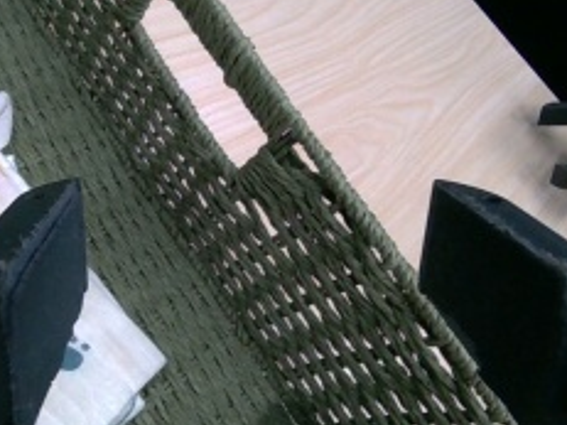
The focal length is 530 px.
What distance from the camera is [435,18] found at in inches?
21.97

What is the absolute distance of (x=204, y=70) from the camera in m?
0.34

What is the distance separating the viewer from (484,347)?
9.1 centimetres

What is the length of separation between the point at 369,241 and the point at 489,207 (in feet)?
0.32

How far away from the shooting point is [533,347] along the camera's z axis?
0.08 metres

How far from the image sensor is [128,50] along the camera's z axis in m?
0.24

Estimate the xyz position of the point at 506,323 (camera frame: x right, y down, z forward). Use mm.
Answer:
(33, 16, 86)

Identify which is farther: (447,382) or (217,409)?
(217,409)

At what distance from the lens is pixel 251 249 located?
0.778ft

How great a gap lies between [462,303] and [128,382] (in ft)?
0.52

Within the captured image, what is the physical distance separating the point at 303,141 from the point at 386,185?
21.9 cm

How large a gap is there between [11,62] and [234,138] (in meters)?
0.14

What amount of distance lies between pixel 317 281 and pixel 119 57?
0.14 m

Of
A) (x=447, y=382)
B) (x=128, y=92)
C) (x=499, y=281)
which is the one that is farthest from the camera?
(x=128, y=92)

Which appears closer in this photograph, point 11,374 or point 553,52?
point 11,374

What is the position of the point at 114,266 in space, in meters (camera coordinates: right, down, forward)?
(-0.082, 0.026, 0.250)

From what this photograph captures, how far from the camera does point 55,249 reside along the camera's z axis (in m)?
0.08

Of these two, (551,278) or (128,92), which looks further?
(128,92)

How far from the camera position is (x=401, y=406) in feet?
0.71

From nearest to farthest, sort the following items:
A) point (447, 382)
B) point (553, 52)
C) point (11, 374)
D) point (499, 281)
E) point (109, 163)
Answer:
point (11, 374), point (499, 281), point (447, 382), point (109, 163), point (553, 52)

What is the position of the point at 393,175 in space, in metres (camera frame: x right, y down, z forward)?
(0.080, -0.028, 0.408)

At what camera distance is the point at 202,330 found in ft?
0.86

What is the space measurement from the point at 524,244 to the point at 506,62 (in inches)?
22.80
